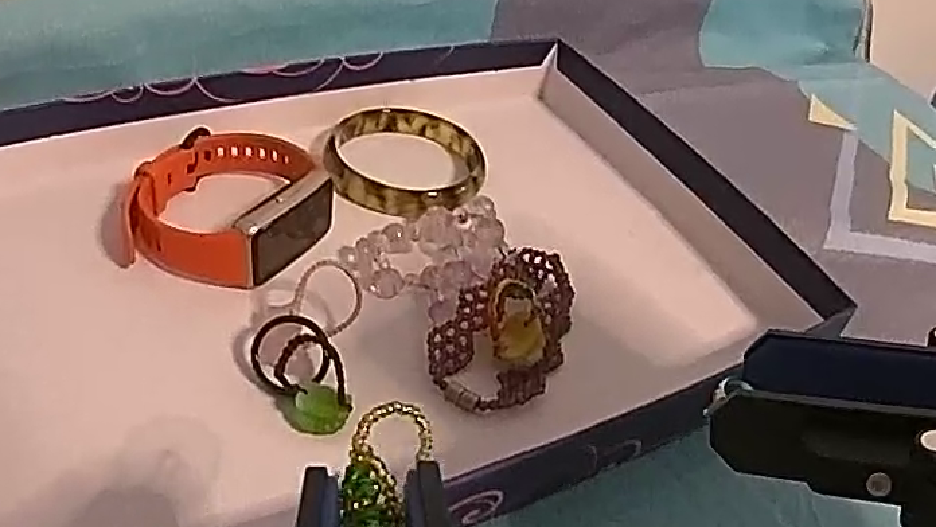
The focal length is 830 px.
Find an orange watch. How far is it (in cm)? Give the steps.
Position in the image: (288, 222)
Edge pixels: (127, 189), (330, 226)
Apparent size = sqrt((330 - 127)^2 + (226 - 189)^2) = 206 px
Actual size: about 6.8 cm
Distance from the camera = focal length * actual size / apparent size = 830 * 6.8 / 206 = 27.4 cm
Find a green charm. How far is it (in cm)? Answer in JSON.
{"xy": [318, 410], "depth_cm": 21.9}
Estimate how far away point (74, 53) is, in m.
0.326
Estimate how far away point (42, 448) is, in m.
0.206
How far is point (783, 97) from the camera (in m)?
0.423
